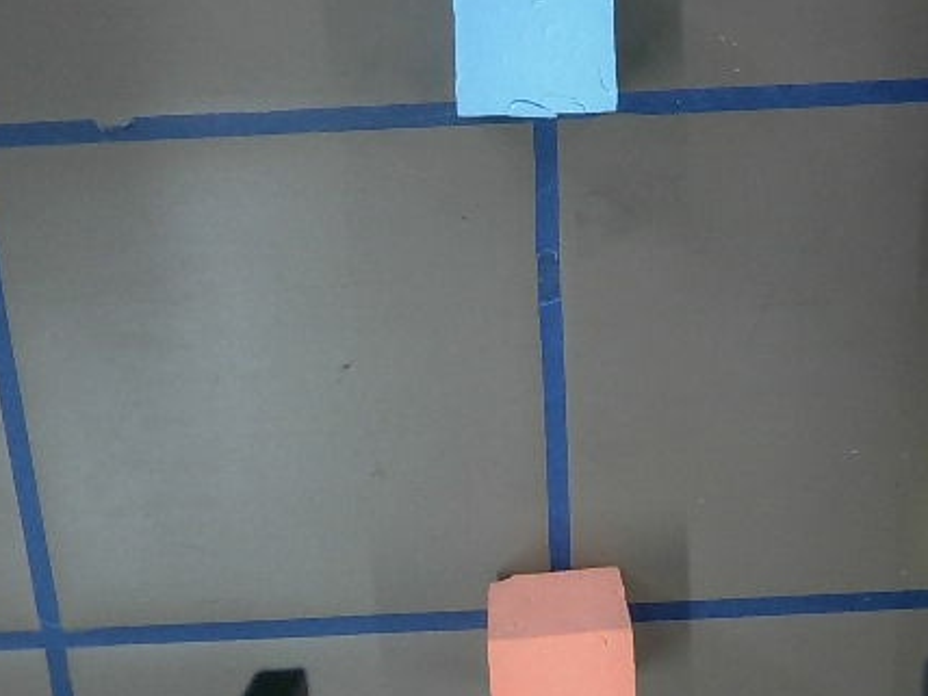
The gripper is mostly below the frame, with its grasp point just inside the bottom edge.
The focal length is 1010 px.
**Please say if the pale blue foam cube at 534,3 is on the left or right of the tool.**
left

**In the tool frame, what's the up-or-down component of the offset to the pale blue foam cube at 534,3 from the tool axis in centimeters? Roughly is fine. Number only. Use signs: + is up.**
+15

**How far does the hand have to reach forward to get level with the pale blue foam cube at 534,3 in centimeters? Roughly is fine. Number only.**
22

